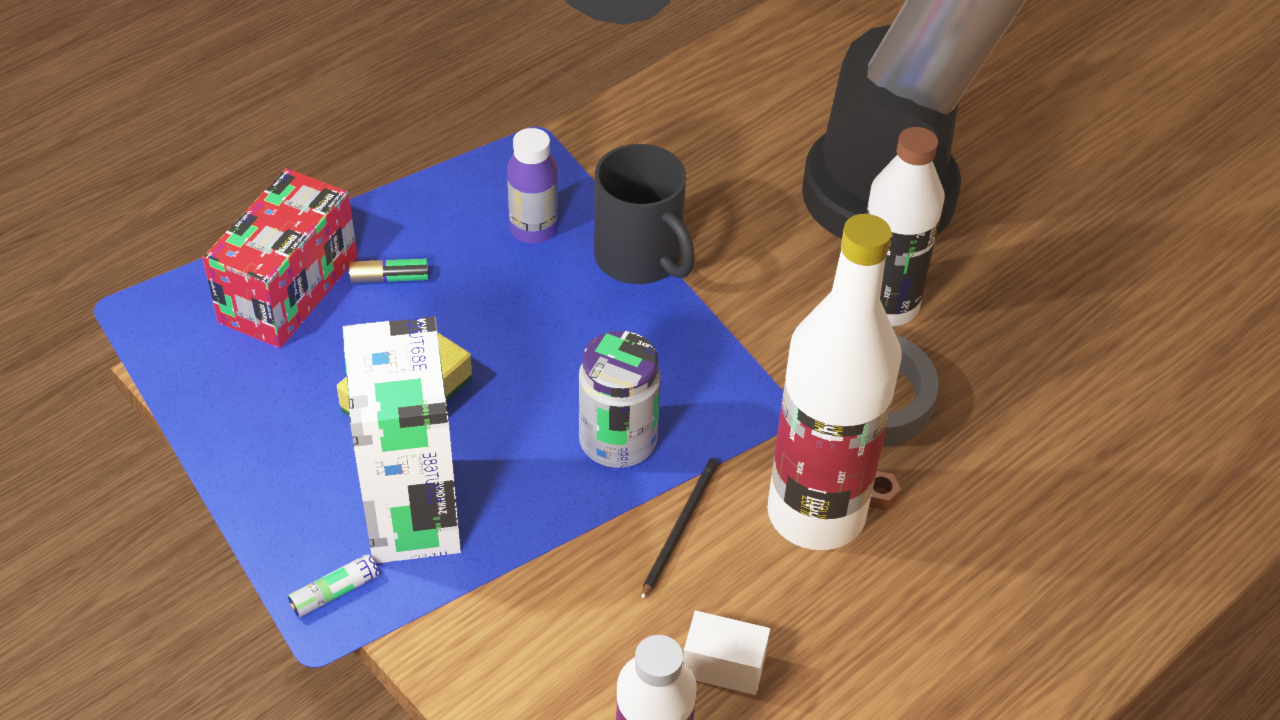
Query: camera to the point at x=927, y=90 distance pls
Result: roughly 1.4 m
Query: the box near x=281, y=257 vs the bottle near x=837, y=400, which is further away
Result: the box
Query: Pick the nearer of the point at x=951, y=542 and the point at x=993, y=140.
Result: the point at x=951, y=542
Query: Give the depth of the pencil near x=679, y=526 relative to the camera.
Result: roughly 1.3 m
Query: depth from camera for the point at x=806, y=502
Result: roughly 1.2 m
